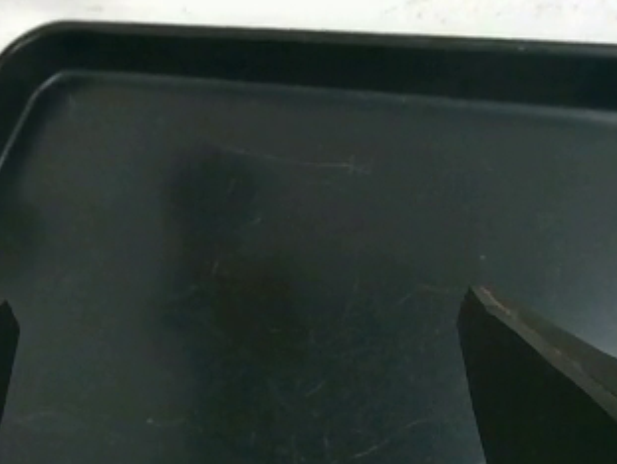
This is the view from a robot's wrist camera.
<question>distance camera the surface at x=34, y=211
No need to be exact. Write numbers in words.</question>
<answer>thirty-seven centimetres</answer>
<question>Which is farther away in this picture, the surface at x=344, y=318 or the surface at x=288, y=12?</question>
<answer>the surface at x=288, y=12</answer>
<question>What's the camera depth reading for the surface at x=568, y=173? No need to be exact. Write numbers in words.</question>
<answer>thirty centimetres</answer>
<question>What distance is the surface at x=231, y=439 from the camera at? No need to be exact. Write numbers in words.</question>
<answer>twenty-nine centimetres</answer>
